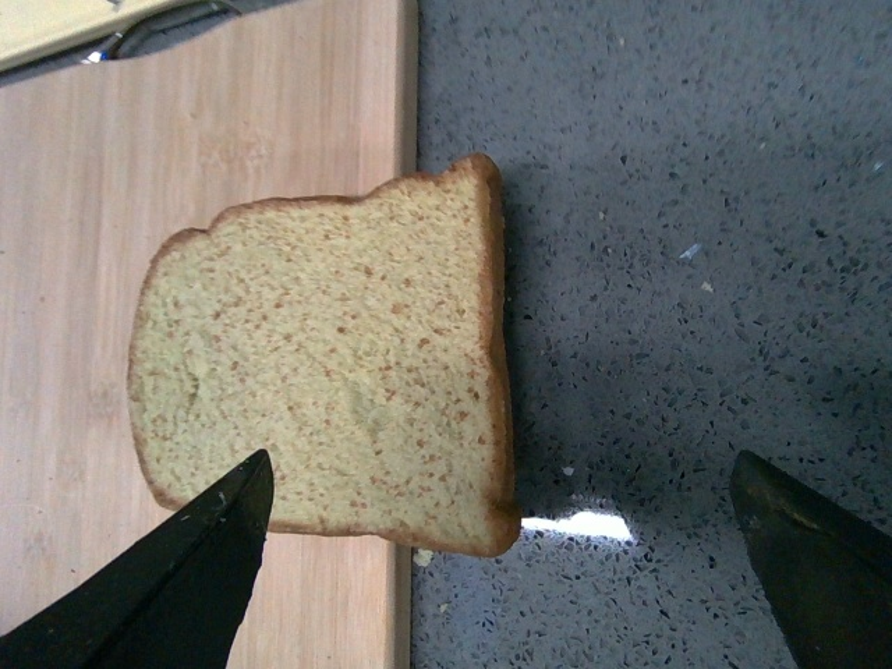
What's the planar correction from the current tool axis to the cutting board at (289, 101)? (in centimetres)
Left 6.8 cm, then up 4.4 cm
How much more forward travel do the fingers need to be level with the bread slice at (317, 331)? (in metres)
Roughly 0.080 m
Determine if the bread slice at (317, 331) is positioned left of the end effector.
Yes
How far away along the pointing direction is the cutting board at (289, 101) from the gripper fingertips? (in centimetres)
Roughly 14.9 cm
